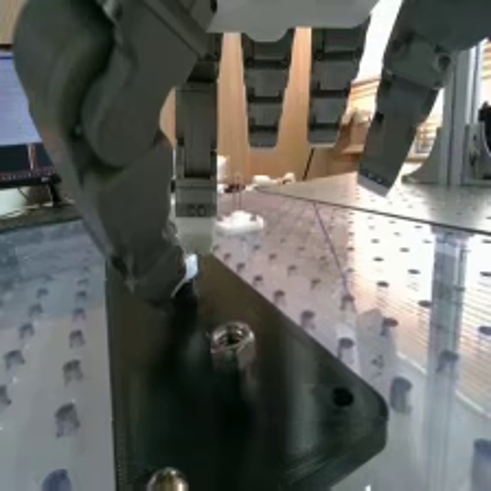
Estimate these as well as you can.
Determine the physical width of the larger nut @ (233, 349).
0.012 m
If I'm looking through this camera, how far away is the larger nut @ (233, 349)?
0.081 m
